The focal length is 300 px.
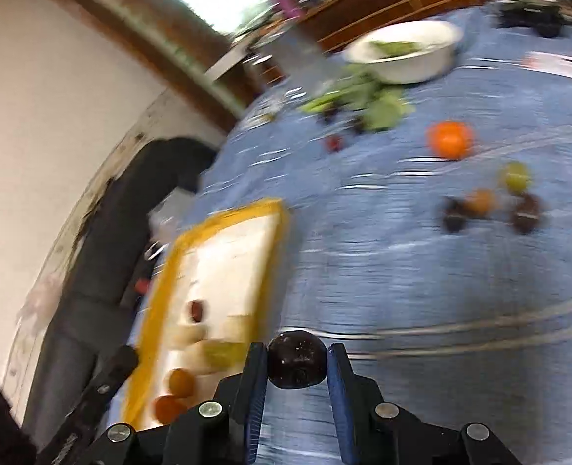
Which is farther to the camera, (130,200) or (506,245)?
(130,200)

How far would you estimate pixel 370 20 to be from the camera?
2.720ft

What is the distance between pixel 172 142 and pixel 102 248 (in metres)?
0.595

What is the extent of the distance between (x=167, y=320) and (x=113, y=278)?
0.828m

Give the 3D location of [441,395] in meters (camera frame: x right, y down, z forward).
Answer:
(0.090, 0.090, 0.139)

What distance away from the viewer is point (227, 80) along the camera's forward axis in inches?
50.14

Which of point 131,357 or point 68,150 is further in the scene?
point 68,150

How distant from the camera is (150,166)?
124.3cm

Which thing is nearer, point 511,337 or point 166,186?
point 511,337

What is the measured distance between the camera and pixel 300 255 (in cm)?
26.1

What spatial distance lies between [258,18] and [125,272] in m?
1.239

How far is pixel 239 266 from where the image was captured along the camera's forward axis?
0.351 metres

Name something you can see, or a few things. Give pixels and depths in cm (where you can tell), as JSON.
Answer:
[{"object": "dark round plum", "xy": [297, 360], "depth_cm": 11.4}, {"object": "blue checked tablecloth", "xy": [520, 327], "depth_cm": 12.9}, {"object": "green fruit", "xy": [515, 177], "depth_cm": 16.8}, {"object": "white bowl", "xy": [407, 51]}, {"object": "tray", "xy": [160, 298], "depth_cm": 36.5}]

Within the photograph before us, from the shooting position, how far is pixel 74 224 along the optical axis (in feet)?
3.702

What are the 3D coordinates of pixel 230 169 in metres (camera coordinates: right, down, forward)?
(-0.103, -0.119, 0.552)

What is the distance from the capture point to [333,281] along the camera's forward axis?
23.5 cm

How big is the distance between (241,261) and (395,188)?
0.631 ft

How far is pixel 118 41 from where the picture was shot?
1131mm
